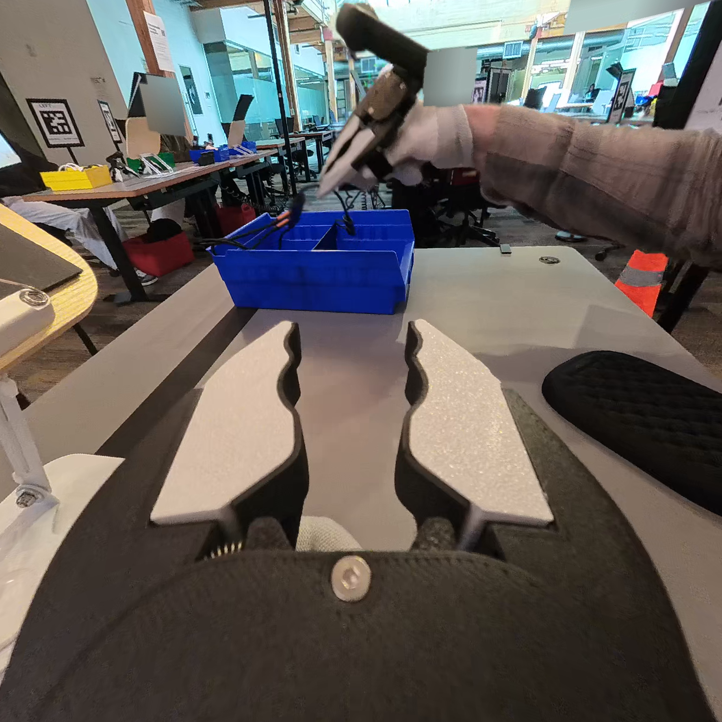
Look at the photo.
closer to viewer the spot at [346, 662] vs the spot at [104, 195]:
The spot at [346, 662]
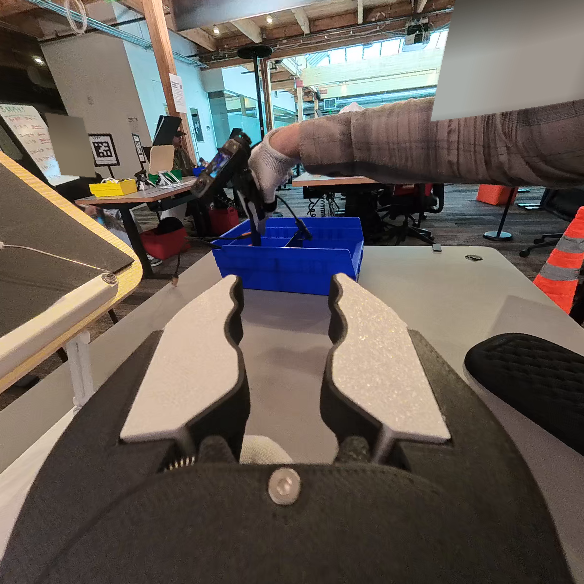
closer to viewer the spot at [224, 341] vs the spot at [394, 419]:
The spot at [394, 419]
